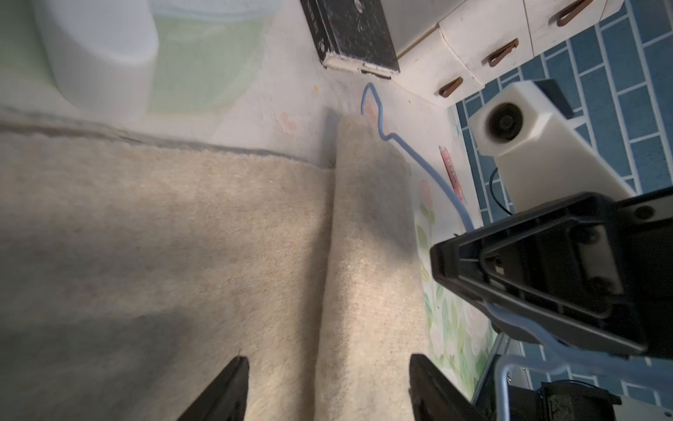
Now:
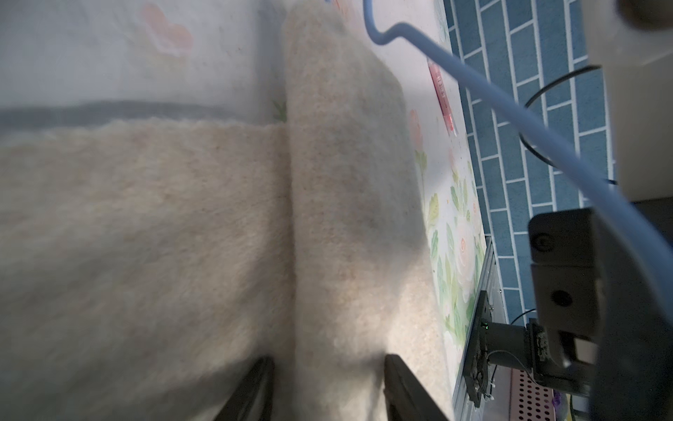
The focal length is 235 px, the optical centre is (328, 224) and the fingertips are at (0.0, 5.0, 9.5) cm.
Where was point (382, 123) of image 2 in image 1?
[387, 173]
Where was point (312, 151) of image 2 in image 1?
[347, 180]
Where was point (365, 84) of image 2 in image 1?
[378, 153]
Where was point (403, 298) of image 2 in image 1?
[394, 275]
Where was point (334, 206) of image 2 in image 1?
[355, 205]
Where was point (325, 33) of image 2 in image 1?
[359, 128]
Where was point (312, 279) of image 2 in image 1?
[340, 237]
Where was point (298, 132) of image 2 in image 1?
[340, 172]
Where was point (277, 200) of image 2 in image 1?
[326, 205]
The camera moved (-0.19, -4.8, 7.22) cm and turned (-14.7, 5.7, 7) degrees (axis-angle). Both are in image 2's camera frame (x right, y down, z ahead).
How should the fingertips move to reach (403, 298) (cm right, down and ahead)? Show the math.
In image 1: (394, 275)
Lens distortion: small
With the camera's turn undone = (394, 275) rotated by (14.7, -5.7, -7) degrees = (370, 207)
Shift in y = 207 - 298 = -91 px
Pixels from centre = 207 - 224 = -17 px
Depth = (focal length × move down - pixels from centre × move ahead) / shift = (235 × (-4.8) - (-17) × 7.22) / (-91) = (-1128 - (-122.74)) / (-91) = -1005.26 / (-91) = 11.0 cm
Right of the camera ≈ 3.5 cm
Down from the camera ≈ 3.2 cm
From the fingertips = (right, down, depth) - fingertips = (3.5, 3.2, 11.0) - (0.0, 5.0, 9.5) = (3.5, -1.8, 1.5) cm
Between the fingers? no
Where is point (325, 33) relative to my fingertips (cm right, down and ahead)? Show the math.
In image 1: (359, 128)
Lens distortion: small, but non-square pixels can throw off triangulation
Depth by eye ≈ 10.7 cm
Right of the camera ≈ -0.2 cm
Down from the camera ≈ -8.2 cm
From the fingertips = (right, down, depth) - fingertips = (-0.2, -8.2, 10.7) - (0.0, 5.0, 9.5) = (-0.2, -13.2, 1.2) cm
Between the fingers? no
